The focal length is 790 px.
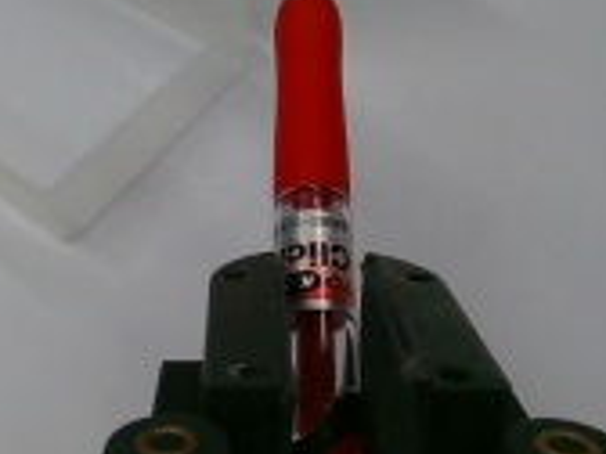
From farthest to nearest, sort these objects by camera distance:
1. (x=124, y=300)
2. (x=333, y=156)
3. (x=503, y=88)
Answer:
(x=503, y=88) → (x=124, y=300) → (x=333, y=156)

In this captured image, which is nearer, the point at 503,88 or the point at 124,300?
the point at 124,300

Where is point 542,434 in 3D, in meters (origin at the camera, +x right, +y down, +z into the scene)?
(0.021, 0.018, 0.069)

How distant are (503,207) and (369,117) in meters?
0.039

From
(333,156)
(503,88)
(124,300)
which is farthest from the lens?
(503,88)

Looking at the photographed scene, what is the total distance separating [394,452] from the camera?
7.5 cm

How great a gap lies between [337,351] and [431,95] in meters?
0.121

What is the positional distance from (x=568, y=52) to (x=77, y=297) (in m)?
0.137

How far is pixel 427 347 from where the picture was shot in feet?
0.247

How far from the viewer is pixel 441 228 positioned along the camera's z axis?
0.178 meters

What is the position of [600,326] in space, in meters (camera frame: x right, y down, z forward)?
(0.061, 0.021, 0.166)

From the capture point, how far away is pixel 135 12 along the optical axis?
216 millimetres

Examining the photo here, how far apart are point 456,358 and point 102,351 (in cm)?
10.6

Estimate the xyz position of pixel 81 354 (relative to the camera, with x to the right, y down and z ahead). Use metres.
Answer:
(-0.047, 0.027, 0.161)

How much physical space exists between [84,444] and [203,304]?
0.038 m

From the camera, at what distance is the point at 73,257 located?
0.174m

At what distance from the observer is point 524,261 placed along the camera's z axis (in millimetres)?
174

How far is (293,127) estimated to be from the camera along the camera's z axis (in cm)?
10.2

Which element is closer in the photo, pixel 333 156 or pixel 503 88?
pixel 333 156

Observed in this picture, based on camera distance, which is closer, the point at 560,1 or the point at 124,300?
the point at 124,300

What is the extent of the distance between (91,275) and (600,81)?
133mm

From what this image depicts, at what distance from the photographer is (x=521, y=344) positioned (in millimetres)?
163

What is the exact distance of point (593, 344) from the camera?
16.4cm
